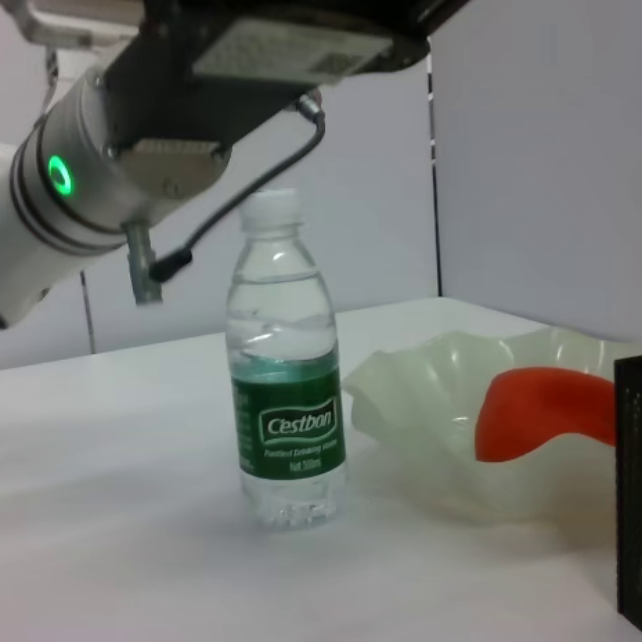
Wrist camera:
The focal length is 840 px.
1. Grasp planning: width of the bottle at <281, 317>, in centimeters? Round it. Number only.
6
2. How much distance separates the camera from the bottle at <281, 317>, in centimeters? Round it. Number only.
42
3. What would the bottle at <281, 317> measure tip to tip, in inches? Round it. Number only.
7
